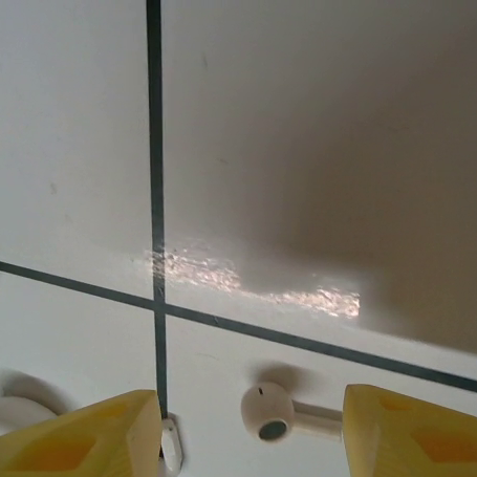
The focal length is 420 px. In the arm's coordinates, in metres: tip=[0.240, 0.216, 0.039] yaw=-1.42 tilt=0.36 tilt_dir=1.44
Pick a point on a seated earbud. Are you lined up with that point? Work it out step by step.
Seated earbud: pixel (269, 416)
Spot straight below the gripper: (283, 341)
Offset right in the picture ≈ -0.001 m
Offset up in the picture ≈ -0.020 m
Picture right, in the arm's axes = (cos(yaw), sin(yaw)) = (cos(-1.42), sin(-1.42)) = (0.150, -0.989)
Picture up, in the arm's axes = (-sin(yaw), cos(yaw)) = (0.989, 0.150)
Move = offset right · picture right + offset up · picture up = -0.001 · (0.150, -0.989) + (-0.020) · (0.989, 0.150) = (-0.020, -0.002) m
Goal = tip + move = (0.240, 0.216) + (-0.020, -0.002) = (0.220, 0.214) m
Distance to move = √((-0.020)² + (-0.002)²) = 0.02010 m
Lined up (within 0.02 m)? 0.02010 ≥ 0.02, so no
